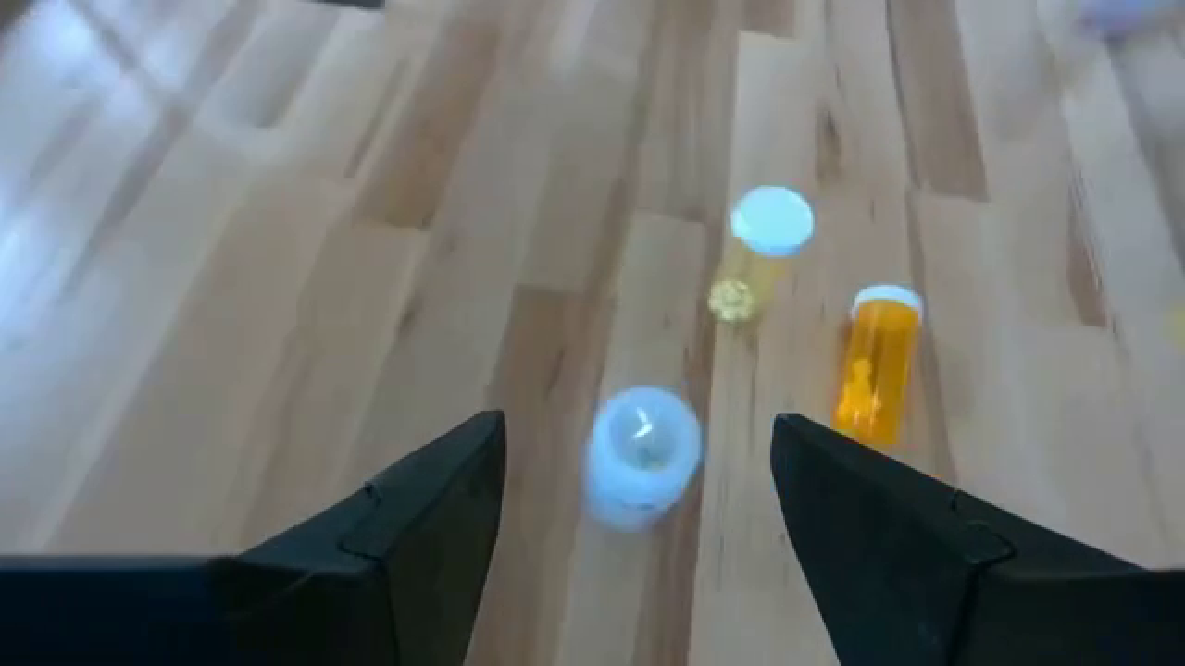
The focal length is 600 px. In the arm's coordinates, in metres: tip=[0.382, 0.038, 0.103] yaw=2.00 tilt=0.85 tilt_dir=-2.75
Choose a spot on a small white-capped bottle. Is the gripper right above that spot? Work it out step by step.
Small white-capped bottle: pixel (645, 456)
Spot straight below the gripper: (612, 551)
Offset right in the picture ≈ 0.006 m
Offset up in the picture ≈ 0.017 m
Picture right, in the arm's axes = (cos(yaw), sin(yaw)) = (cos(2.00), sin(2.00)) = (-0.416, 0.909)
Picture up, in the arm's axes = (-sin(yaw), cos(yaw)) = (-0.909, -0.416)
Move = offset right × picture right + offset up × picture up = 0.006 × (-0.416, 0.909) + 0.017 × (-0.909, -0.416) = (-0.018, -0.002) m
Target = tip + move = (0.382, 0.038) + (-0.018, -0.002) = (0.364, 0.036) m
Length of the move = √((-0.018)² + (-0.002)²) = 0.018 m
Lined up (within 0.02 m)? 0.018 < 0.02, so yes
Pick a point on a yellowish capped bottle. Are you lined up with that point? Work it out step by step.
Yellowish capped bottle: pixel (767, 235)
Spot straight below the gripper: (612, 551)
Offset right in the picture ≈ 0.050 m
Offset up in the picture ≈ 0.093 m
Picture right, in the arm's axes = (cos(yaw), sin(yaw)) = (cos(2.00), sin(2.00)) = (-0.416, 0.909)
Picture up, in the arm's axes = (-sin(yaw), cos(yaw)) = (-0.909, -0.416)
Move = offset right × picture right + offset up × picture up = 0.050 × (-0.416, 0.909) + 0.093 × (-0.909, -0.416) = (-0.105, 0.007) m
Target = tip + move = (0.382, 0.038) + (-0.105, 0.007) = (0.277, 0.045) m
Length of the move = √((-0.105)² + 0.007²) = 0.105 m
Lined up (within 0.02 m)? 0.105 ≥ 0.02, so no
